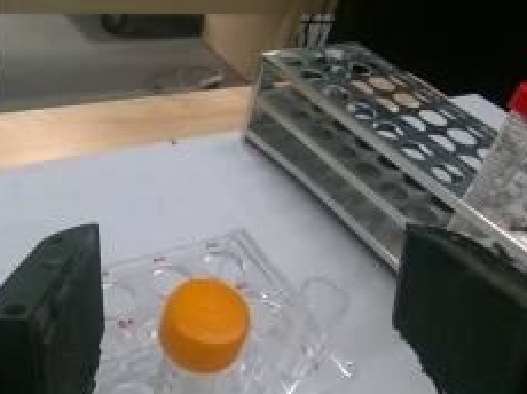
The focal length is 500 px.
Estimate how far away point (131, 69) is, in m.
2.001
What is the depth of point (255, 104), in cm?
38.0
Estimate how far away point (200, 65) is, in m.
2.149
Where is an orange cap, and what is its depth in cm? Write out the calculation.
Pixel: (205, 326)
Edge pixels: (185, 366), (221, 285)
Apparent span = sqrt((221 - 185)^2 + (366 - 285)^2) = 89 px
Physical span: about 2.1 cm
Depth = focal length * physical span / apparent span = 500 * 2.1 / 89 = 11.8 cm
